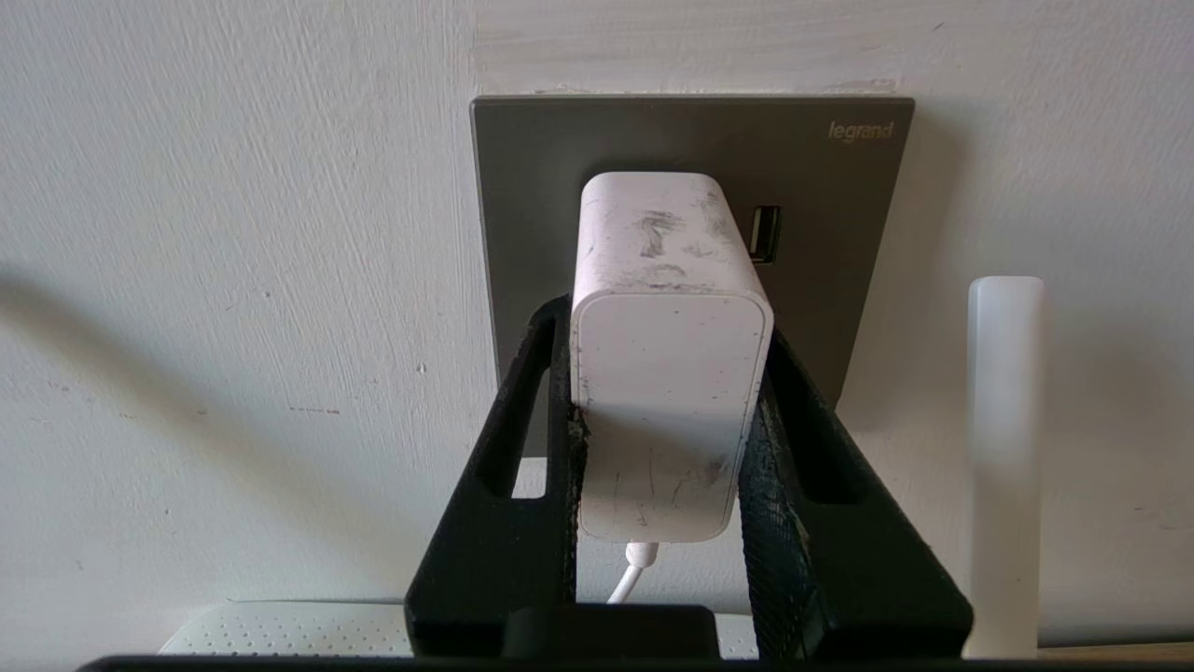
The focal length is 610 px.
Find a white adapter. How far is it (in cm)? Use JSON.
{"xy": [673, 318], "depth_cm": 9.2}
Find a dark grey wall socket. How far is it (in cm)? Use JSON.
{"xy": [798, 155], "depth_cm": 12.1}
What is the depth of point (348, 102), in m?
0.12
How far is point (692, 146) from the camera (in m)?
0.12
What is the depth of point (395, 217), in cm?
13.3
